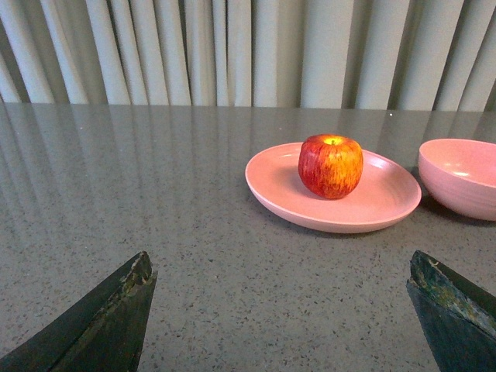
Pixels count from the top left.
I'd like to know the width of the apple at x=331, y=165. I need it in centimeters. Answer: Something like 6.8 centimeters.
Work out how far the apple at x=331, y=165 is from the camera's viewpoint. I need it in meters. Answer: It's about 0.317 meters away.
